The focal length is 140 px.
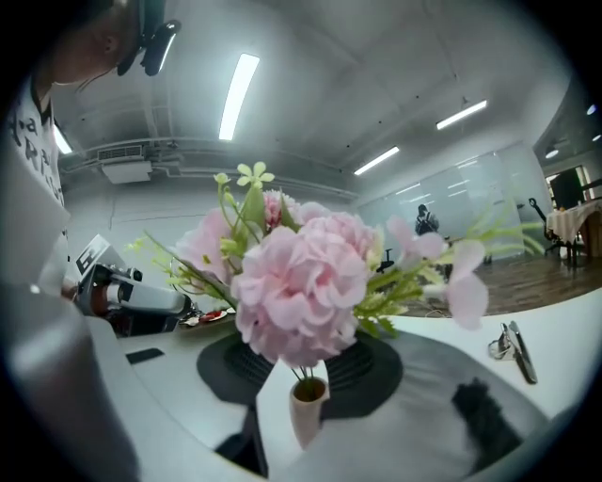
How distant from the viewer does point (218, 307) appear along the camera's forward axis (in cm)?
79.5

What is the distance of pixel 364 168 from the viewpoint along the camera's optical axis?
9.986 feet

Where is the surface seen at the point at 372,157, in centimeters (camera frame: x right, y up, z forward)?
(207.6, 250.0, 362.1)

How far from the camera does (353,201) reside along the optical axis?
481.9 cm

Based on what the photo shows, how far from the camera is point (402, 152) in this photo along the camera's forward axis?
3139mm

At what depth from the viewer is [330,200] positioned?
14.255 ft

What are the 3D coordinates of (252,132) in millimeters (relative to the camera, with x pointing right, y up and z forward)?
(-1047, 2302, 2466)

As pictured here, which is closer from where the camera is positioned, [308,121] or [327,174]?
[308,121]

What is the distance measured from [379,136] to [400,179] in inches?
52.76

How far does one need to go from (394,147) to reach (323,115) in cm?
163.3

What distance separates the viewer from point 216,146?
2.196 meters

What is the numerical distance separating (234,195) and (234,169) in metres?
0.614

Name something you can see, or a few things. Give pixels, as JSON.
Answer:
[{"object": "blooms", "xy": [302, 281]}, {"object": "small pale vase", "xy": [308, 407]}]

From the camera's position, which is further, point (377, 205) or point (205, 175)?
point (377, 205)

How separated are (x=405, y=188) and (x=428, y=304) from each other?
3.150 meters

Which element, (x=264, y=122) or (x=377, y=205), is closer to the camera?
(x=264, y=122)

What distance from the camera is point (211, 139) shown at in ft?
5.464

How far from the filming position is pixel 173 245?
6.637 feet
